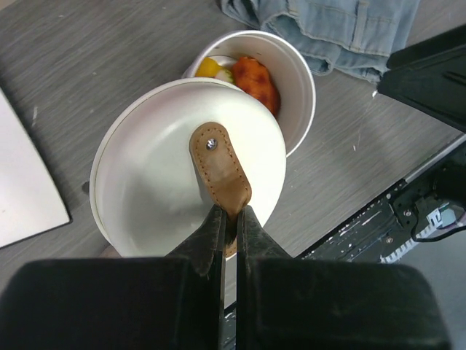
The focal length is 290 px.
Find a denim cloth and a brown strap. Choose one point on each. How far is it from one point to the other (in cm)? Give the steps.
Denim cloth: pixel (346, 36), depth: about 35.3 cm
Brown strap: pixel (222, 174), depth: about 13.0 cm
Difference across the image: about 22.8 cm
Depth difference = 35.3 - 13.0 = 22.3 cm
Distance = sqrt(difference across the image^2 + depth difference^2) = sqrt(22.8^2 + 22.3^2) = 31.9 cm
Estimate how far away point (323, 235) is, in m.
0.458
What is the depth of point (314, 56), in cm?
33.8
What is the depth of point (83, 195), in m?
0.358
